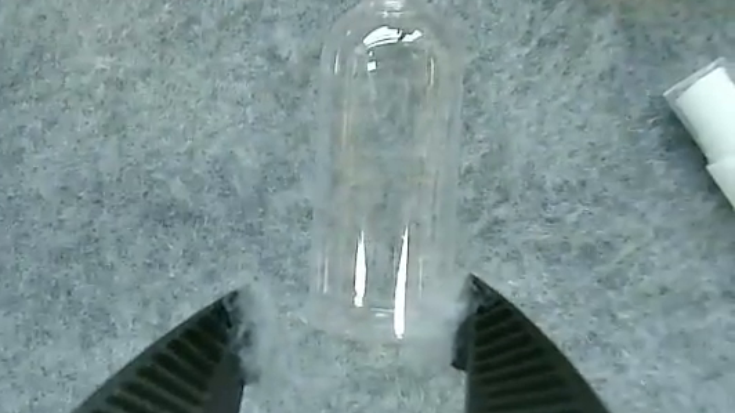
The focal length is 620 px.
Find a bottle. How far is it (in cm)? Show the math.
Pixel: (386, 283)
Edges: (318, 141), (459, 145)
Span in the image = √((459 - 318)² + (145 - 141)²) = 141 px
Real span ≈ 4.5 cm
Distance = focal length · real span / span in the image = 620 · 4.5 / 141 = 19.8 cm
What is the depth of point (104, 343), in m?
0.225
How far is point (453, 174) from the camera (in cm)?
19.7
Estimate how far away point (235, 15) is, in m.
0.212
